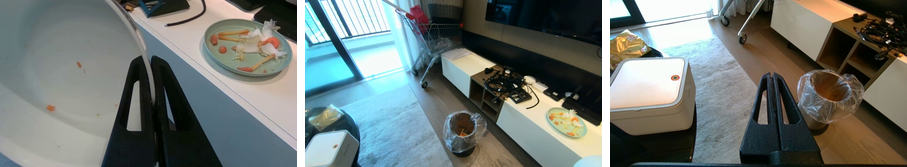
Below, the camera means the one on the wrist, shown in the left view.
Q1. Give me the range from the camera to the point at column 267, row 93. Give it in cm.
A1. 47.9 cm.

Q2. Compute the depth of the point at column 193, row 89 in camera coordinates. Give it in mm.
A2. 565 mm.

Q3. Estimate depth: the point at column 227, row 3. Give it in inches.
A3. 27.0 in.

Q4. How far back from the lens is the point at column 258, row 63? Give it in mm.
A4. 511 mm.

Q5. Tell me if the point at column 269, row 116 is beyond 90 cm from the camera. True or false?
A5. False.

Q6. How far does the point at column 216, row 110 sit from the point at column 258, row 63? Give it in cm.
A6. 14.2 cm.

